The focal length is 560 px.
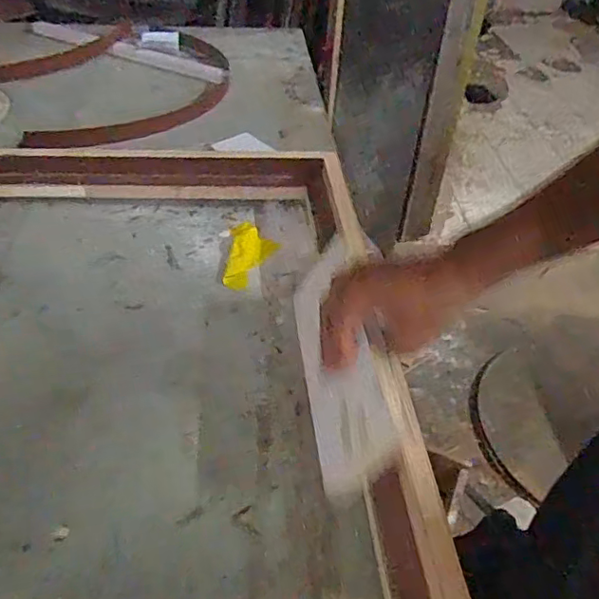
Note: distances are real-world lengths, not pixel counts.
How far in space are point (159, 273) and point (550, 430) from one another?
1.427ft

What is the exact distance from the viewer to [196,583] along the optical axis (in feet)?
1.290

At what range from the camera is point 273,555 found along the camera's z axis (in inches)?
16.11

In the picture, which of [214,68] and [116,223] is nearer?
[116,223]

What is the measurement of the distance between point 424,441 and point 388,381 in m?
0.051

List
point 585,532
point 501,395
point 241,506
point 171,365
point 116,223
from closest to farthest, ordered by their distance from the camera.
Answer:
point 585,532 → point 501,395 → point 241,506 → point 171,365 → point 116,223

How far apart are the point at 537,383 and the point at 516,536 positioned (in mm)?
98

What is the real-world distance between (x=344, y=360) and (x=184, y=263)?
282mm

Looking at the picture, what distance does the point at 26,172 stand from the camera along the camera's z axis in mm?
704

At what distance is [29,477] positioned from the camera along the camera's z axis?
438 mm

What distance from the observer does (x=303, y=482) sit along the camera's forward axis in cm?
44.9

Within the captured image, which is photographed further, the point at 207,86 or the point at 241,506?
the point at 207,86

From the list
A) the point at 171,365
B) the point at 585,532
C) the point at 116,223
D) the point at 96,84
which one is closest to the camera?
the point at 585,532

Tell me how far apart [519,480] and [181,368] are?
0.309 m

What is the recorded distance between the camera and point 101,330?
56.2 cm

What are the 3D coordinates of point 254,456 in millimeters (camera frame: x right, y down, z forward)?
(-38, 132, 469)

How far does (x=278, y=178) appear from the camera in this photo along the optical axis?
2.385 ft

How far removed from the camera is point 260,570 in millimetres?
402

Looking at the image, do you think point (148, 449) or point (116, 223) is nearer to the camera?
point (148, 449)

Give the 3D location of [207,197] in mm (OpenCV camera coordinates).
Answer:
(-122, -135, 732)

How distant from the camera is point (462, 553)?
1.177 ft

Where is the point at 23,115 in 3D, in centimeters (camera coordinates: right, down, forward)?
(-49.5, -33.0, 97.6)

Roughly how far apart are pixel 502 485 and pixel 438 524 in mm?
50
